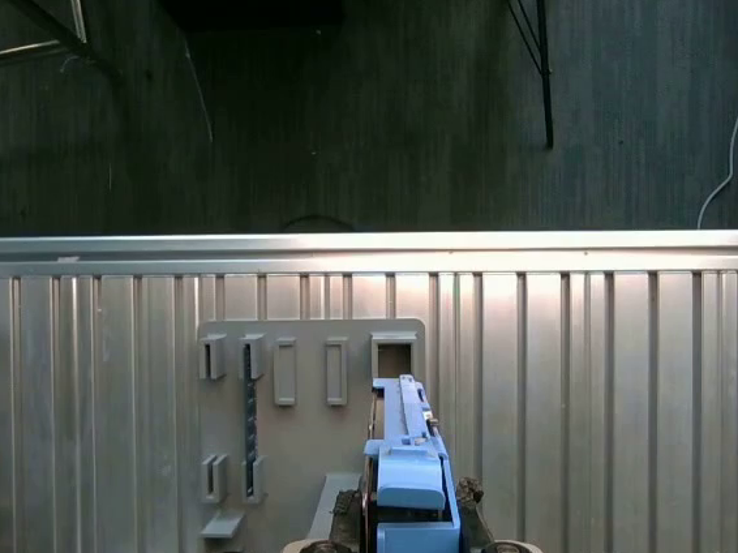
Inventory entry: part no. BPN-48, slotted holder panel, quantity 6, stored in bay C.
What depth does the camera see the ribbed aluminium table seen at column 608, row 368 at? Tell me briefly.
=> Close to 460mm.
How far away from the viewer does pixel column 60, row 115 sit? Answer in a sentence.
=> I'd estimate 1306mm.
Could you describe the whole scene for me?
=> A ribbed, silvery metal surface fills the lower half of the view, with a grey panel carrying several slots and holders on it. A light blue mechanism, likely part of the gripper, reaches in from the bottom edge. Beyond the metal edge is a dark, streaky grey-green surface with a few rods and cables near the top and right.
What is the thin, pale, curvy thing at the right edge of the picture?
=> It looks like a cable or cord.
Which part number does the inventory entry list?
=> BPN-48
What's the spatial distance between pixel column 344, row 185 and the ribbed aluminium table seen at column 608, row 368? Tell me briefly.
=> approx 897mm
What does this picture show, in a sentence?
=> It shows a light blue gripper-like device in front of a grey panel with holders, on a ribbed metal surface with a dark area beyond.
